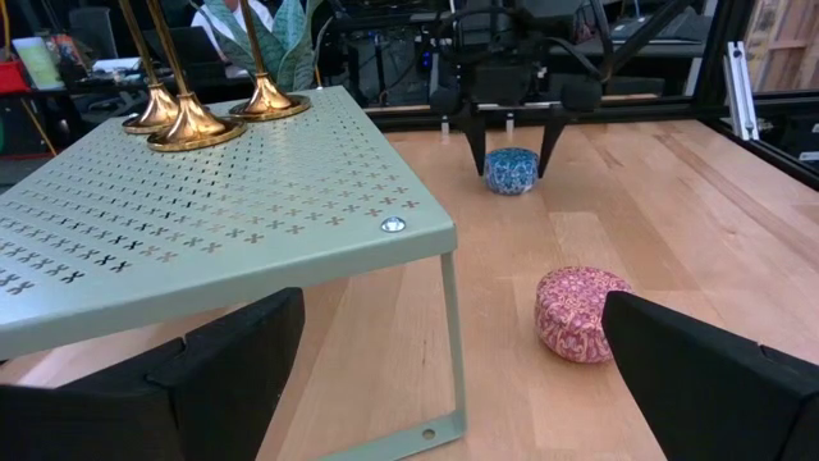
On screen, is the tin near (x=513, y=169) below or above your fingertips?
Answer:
above
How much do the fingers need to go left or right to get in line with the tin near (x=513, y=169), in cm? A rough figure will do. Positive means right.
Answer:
11
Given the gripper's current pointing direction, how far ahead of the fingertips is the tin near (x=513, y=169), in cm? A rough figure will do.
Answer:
39
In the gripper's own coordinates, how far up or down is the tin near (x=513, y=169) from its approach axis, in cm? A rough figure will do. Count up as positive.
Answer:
-4
